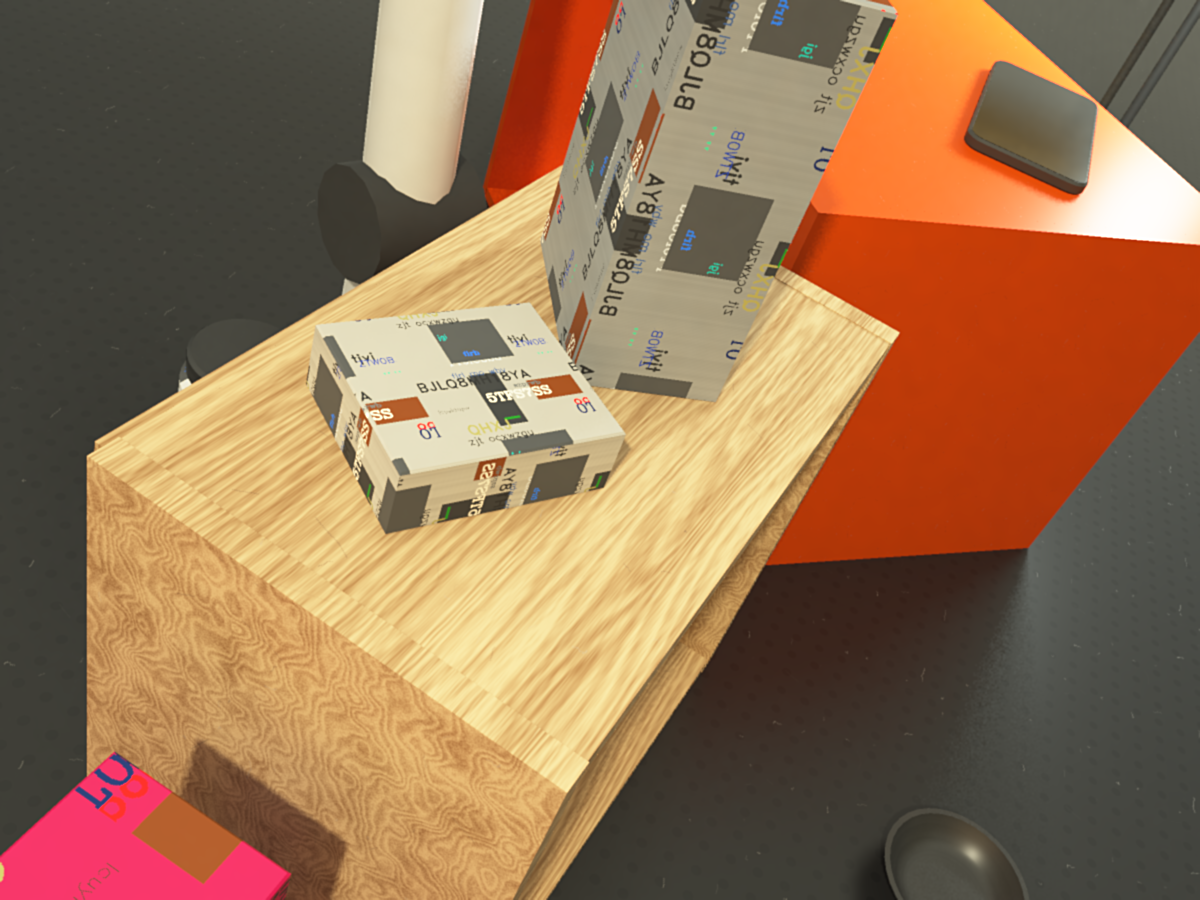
The distance between the lens and the box at (459, 413) is 37.1 centimeters.
The spot at pixel (552, 58) appears at a camera distance of 93.6 centimeters.
The phone at (1034, 127) and the spot at pixel (110, 536) are 58.9 centimeters apart.
Of the spot at pixel (598, 758) and the phone at (1034, 127), nearest the camera position is the spot at pixel (598, 758).
The vector from the box at (459, 413) to the spot at pixel (273, 393) has a length of 6.9 centimeters.
The z-distance from the camera to the spot at pixel (109, 690) is 41.9 centimeters.
The spot at pixel (1096, 458) sits 81.2 centimeters from the camera.
